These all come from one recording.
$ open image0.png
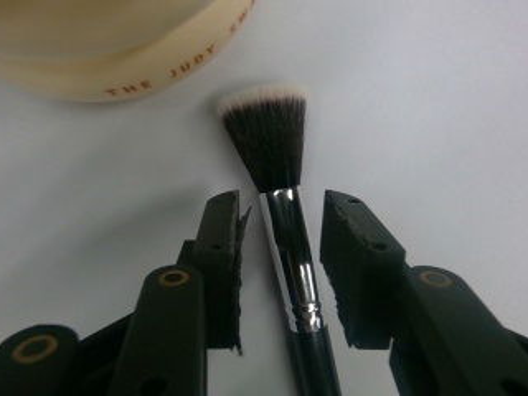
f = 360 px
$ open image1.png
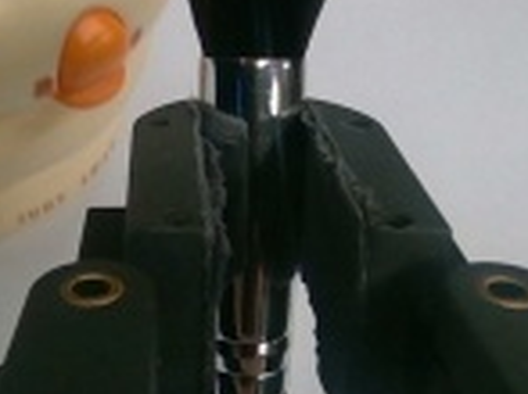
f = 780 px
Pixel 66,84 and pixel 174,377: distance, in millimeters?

84 millimetres

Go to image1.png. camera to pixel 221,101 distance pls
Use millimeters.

86 millimetres

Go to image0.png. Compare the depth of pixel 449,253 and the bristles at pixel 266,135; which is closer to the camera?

the bristles at pixel 266,135

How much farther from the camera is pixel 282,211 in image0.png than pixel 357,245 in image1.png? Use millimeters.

38 millimetres

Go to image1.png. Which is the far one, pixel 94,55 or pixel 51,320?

pixel 94,55

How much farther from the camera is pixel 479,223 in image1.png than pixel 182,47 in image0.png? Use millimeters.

190 millimetres

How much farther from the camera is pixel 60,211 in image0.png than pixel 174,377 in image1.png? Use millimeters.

38 millimetres

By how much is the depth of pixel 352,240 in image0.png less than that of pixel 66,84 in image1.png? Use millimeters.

64 millimetres

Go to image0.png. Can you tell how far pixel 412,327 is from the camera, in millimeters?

65 millimetres

